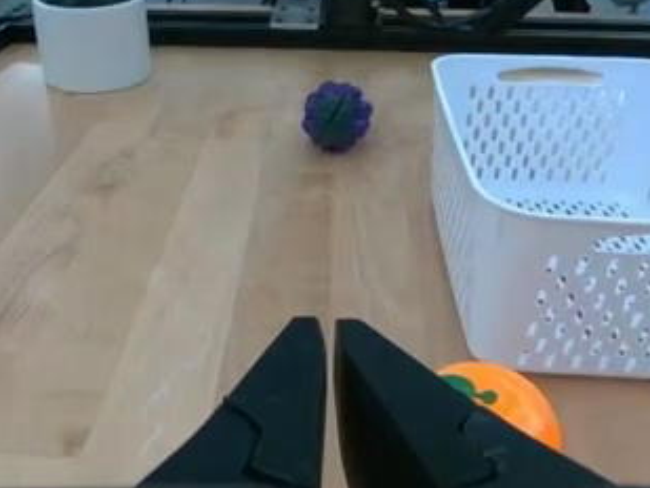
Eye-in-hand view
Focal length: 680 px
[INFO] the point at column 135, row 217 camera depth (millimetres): 410
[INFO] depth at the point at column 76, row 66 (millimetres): 572
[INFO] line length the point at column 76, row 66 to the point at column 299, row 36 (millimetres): 239
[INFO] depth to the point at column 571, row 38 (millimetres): 719
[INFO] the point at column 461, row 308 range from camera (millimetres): 329
